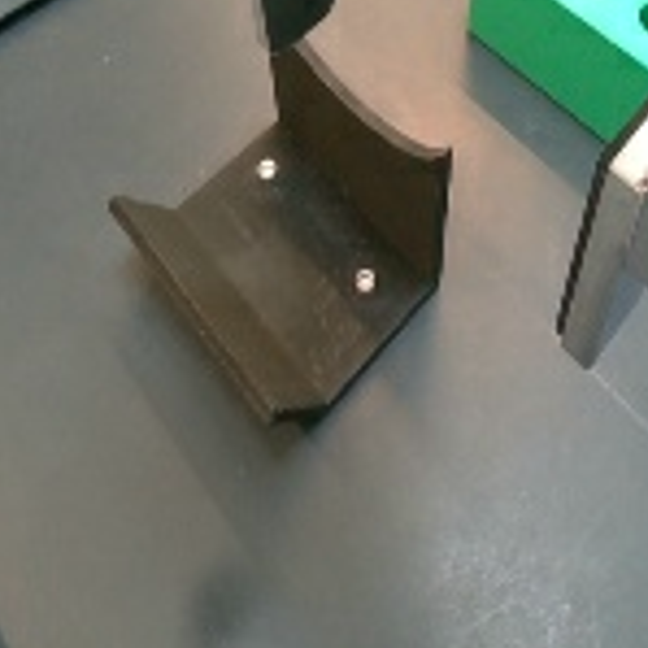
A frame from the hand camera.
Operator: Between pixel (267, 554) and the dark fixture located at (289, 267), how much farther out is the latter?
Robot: 4.9 centimetres
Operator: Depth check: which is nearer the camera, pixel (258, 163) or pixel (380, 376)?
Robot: Pixel (380, 376)
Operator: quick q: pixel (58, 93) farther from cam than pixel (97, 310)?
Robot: Yep
